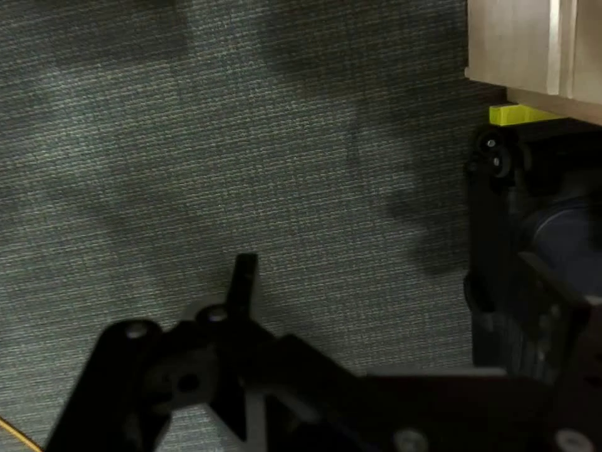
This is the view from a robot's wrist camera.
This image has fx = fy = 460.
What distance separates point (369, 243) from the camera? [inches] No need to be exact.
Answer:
37 in
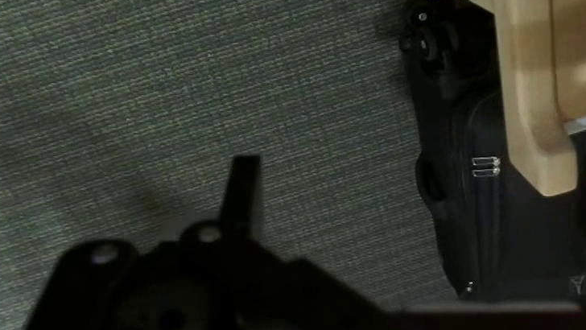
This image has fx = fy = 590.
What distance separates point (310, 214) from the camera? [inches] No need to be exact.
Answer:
44 in
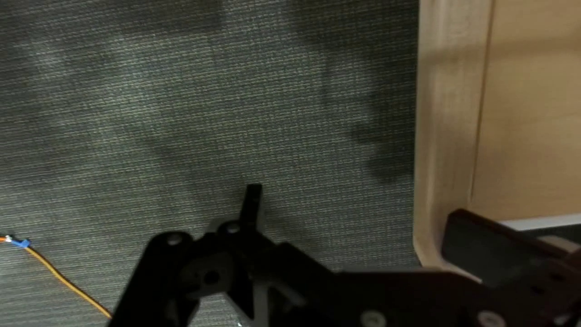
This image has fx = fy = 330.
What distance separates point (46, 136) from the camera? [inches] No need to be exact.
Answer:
35 in
